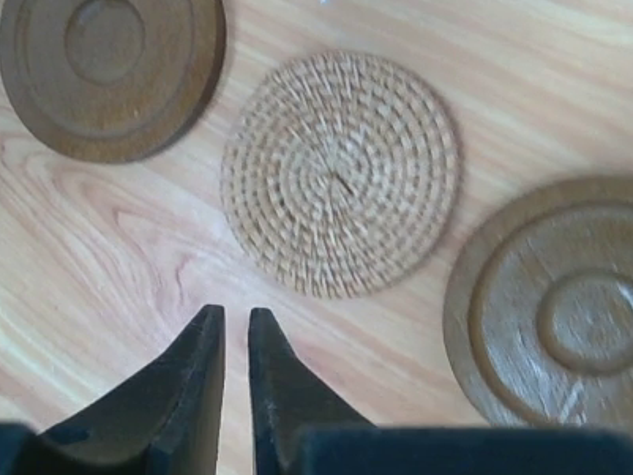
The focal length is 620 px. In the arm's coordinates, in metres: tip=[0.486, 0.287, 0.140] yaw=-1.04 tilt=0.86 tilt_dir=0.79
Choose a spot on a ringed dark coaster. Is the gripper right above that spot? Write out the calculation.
Ringed dark coaster: pixel (114, 16)
Going straight down, the gripper lands at: (321, 277)
Error right in the image ~ -0.093 m
Error up in the image ~ 0.114 m
Image right, in the arm's axes = (cos(yaw), sin(yaw)) = (cos(-1.04), sin(-1.04)) = (0.506, -0.862)
Image up, in the arm's axes = (-sin(yaw), cos(yaw)) = (0.862, 0.506)
Move = error right * image right + error up * image up = -0.093 * (0.506, -0.862) + 0.114 * (0.862, 0.506) = (0.051, 0.138) m
Target = tip + move = (0.486, 0.287) + (0.051, 0.138) = (0.537, 0.425) m
Length of the move = sqrt(0.051**2 + 0.138**2) = 0.147 m
Lined up (within 0.02 m)? 0.147 >= 0.02, so no
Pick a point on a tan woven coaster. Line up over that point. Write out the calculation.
Tan woven coaster: pixel (341, 158)
Going straight down, the gripper lands at: (321, 277)
Error right in the image ~ 0.008 m
Error up in the image ~ 0.049 m
Image right, in the arm's axes = (cos(yaw), sin(yaw)) = (cos(-1.04), sin(-1.04)) = (0.506, -0.862)
Image up, in the arm's axes = (-sin(yaw), cos(yaw)) = (0.862, 0.506)
Move = error right * image right + error up * image up = 0.008 * (0.506, -0.862) + 0.049 * (0.862, 0.506) = (0.046, 0.018) m
Target = tip + move = (0.486, 0.287) + (0.046, 0.018) = (0.532, 0.305) m
Length of the move = sqrt(0.046**2 + 0.018**2) = 0.049 m
Lined up before the move (within 0.02 m)? 0.049 >= 0.02, so no
